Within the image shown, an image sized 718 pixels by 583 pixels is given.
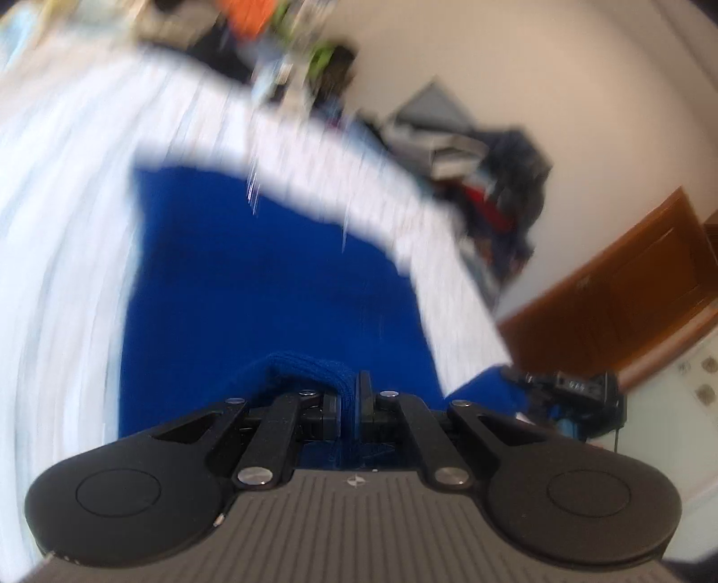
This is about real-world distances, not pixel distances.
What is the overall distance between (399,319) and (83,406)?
0.41 metres

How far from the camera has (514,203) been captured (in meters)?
1.76

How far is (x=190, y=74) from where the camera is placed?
0.49m

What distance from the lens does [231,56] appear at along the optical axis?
0.57 m

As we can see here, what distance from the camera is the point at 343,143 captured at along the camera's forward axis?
32.55 inches

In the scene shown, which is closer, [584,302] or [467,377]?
[467,377]

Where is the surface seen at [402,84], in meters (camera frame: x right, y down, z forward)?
(0.382, -1.739, 2.250)

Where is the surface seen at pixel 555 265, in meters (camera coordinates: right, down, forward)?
(1.396, -0.256, 2.014)

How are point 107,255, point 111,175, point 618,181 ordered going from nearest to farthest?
point 107,255
point 111,175
point 618,181

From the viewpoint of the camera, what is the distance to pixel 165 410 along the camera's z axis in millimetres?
191

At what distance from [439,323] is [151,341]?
0.49 metres

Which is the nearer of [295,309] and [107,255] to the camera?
[107,255]

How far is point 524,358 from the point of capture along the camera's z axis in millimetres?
2255

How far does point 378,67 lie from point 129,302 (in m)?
2.88

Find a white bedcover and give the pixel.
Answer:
[62,250]

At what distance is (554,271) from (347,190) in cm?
195.7

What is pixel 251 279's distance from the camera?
1.054 feet

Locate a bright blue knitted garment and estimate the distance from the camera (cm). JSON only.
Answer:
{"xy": [269, 278], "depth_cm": 34.1}

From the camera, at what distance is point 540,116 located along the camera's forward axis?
1807 millimetres

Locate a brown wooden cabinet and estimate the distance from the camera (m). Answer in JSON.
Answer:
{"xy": [628, 305], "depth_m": 1.775}
